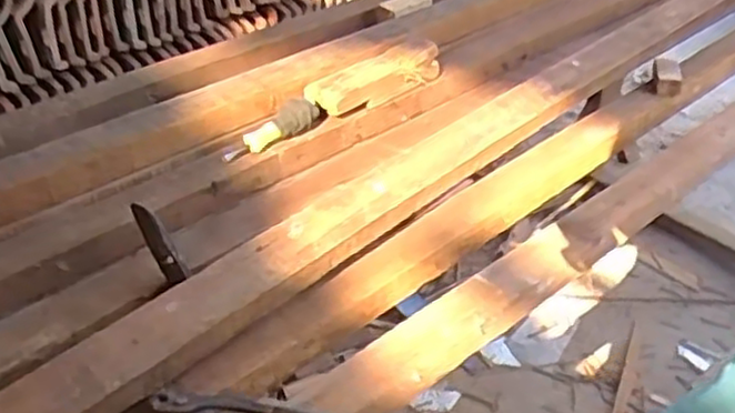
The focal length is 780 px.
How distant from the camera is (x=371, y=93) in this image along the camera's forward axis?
1018 millimetres

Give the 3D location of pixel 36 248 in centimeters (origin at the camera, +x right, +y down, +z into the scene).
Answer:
(-32.5, 4.1, 76.7)

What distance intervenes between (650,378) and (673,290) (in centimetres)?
40.6

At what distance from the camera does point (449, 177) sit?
2.941 feet

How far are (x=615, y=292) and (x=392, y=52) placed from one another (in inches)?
47.18

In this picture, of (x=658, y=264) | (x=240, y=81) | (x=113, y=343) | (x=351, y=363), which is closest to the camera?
(x=113, y=343)

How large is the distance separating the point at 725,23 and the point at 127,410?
1429mm

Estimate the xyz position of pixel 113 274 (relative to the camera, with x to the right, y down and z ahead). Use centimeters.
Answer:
(-25.7, 6.9, 79.3)

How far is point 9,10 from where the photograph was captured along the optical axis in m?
1.53

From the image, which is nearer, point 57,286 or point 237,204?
point 57,286

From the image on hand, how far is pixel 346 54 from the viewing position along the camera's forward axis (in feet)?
3.52

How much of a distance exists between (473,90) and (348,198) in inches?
16.12

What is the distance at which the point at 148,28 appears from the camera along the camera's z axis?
5.762 ft

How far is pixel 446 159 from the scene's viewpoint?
928 millimetres

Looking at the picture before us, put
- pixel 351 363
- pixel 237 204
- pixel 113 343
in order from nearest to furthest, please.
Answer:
pixel 113 343, pixel 351 363, pixel 237 204

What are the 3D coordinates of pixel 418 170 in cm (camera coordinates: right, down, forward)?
(5.8, -4.1, 89.2)

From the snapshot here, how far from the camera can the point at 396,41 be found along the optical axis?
1120mm

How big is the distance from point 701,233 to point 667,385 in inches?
26.02

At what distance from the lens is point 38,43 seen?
5.267 ft

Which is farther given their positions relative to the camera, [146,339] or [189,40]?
[189,40]

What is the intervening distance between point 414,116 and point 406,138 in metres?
0.03

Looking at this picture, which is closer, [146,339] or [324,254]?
[146,339]

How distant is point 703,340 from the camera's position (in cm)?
194.0
